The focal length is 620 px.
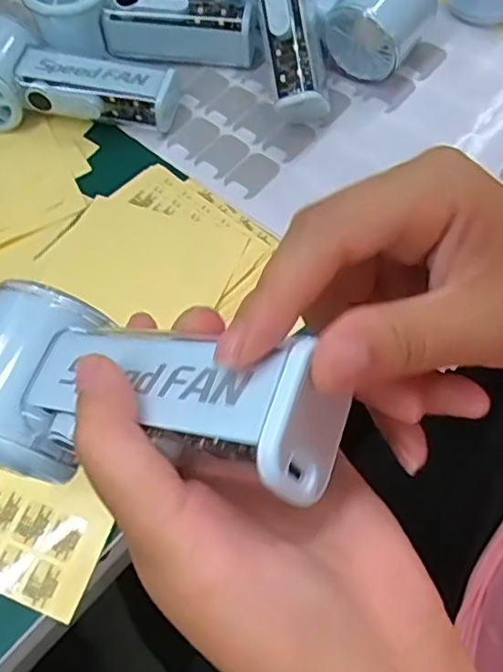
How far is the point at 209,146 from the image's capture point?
404 millimetres

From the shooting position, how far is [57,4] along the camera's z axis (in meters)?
0.395

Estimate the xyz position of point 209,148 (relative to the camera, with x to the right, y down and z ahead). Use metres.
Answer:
(-0.028, -0.123, 0.403)

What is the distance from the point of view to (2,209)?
1.287 ft

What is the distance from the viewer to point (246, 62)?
42.2cm

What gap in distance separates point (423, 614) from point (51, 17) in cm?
41.0

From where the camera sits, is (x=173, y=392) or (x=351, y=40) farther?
(x=351, y=40)

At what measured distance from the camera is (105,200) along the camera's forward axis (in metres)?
0.386

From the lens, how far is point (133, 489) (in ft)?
0.516

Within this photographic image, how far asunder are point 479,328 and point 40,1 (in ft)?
1.232

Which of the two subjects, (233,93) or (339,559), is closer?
(339,559)

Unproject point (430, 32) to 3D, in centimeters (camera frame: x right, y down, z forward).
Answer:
(12.5, -21.2, 41.9)

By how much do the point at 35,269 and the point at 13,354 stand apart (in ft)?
0.591

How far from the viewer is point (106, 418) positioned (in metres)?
0.164

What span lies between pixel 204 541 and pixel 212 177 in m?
0.284

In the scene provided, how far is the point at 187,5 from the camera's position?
40.6 centimetres

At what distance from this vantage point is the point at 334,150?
39.4 cm

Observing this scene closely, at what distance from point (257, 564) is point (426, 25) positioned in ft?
1.304

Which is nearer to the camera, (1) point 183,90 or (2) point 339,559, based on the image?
(2) point 339,559

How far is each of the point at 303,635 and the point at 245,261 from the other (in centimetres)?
24.0

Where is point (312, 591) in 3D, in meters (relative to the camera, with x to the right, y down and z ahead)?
(0.015, 0.061, 0.152)

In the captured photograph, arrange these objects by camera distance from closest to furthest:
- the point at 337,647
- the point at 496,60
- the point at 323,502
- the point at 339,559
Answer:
the point at 337,647 → the point at 339,559 → the point at 323,502 → the point at 496,60

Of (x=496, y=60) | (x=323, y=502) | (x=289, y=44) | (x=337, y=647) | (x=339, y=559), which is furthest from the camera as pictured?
(x=496, y=60)
